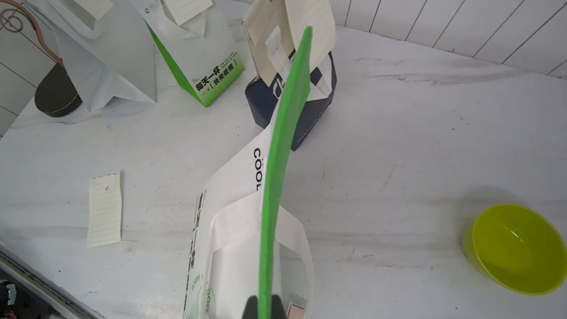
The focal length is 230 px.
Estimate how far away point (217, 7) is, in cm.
40.4
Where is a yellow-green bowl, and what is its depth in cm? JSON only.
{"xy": [518, 248], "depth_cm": 34.9}
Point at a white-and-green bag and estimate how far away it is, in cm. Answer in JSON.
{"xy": [273, 170], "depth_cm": 7.8}
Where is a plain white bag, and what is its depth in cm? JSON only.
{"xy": [107, 58], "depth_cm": 41.7}
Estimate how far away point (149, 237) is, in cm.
43.4
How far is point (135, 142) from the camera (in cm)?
50.0
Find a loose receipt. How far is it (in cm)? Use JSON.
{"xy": [104, 209], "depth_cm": 46.1}
